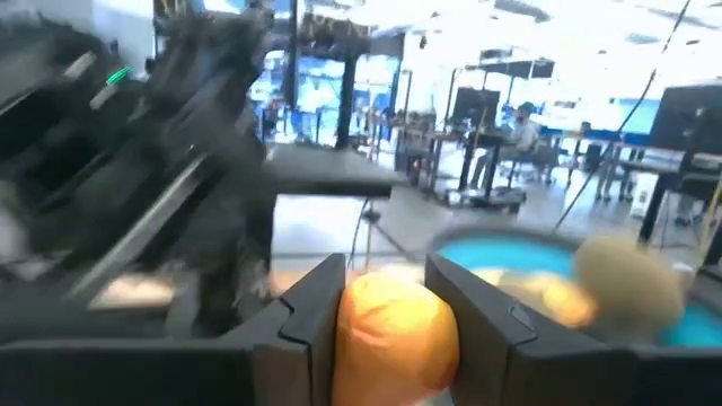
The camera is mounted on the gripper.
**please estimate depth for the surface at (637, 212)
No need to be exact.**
About 5.0 m.

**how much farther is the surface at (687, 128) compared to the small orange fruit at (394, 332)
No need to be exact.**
About 2.2 m.

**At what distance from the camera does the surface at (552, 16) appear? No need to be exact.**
About 4.6 m.

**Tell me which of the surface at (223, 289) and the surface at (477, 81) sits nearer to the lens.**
The surface at (223, 289).

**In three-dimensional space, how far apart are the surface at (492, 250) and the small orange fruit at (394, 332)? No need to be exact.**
About 0.3 m.

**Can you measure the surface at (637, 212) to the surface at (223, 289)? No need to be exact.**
About 6.1 m.

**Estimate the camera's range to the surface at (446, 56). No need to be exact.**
About 4.9 m.

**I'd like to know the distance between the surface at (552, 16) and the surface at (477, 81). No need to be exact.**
About 1.2 m.

